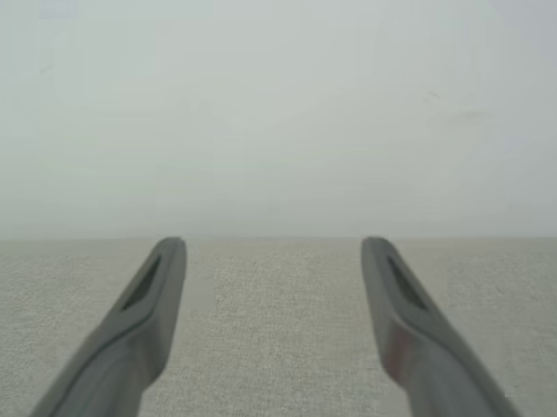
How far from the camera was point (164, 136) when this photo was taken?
0.665 meters

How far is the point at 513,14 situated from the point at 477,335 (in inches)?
15.42

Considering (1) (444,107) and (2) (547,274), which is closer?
(2) (547,274)

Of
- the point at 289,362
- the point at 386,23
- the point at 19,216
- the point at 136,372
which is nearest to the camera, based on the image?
the point at 136,372

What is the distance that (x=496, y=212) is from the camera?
623mm

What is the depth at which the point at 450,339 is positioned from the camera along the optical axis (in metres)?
0.076

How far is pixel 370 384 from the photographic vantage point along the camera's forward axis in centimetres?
28.7

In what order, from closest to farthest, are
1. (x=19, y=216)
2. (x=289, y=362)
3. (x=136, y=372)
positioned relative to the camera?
(x=136, y=372) < (x=289, y=362) < (x=19, y=216)

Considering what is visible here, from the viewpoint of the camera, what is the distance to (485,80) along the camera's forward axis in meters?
0.551

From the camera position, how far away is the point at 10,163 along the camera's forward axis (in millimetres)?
742

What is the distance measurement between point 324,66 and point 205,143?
203 mm

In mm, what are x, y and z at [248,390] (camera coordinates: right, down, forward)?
(-20, 122, 293)

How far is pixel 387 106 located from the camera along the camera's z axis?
1.928 feet

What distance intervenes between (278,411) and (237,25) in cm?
47.5

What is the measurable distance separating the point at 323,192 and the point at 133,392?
23.52 inches

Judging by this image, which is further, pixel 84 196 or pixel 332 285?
pixel 84 196

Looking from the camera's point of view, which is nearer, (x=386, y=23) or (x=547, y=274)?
(x=547, y=274)

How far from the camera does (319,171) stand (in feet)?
2.118

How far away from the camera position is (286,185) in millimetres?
665

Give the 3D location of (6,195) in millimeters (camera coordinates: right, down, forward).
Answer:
(-481, -23, 774)

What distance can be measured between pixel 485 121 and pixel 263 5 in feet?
1.036

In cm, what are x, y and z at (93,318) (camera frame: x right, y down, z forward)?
(-16.2, 9.6, 38.2)

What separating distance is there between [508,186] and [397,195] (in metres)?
0.146
